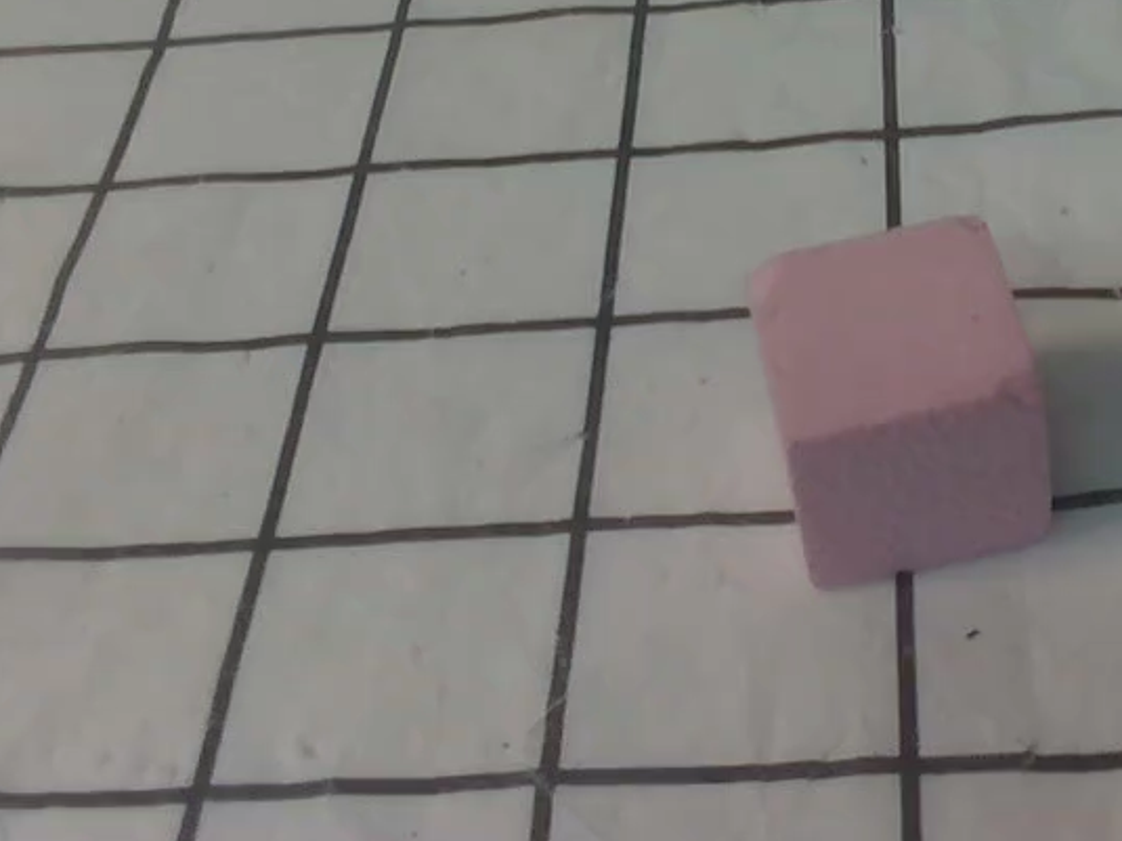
the pink cube at x=907, y=399 grasp width: 3.5 cm.
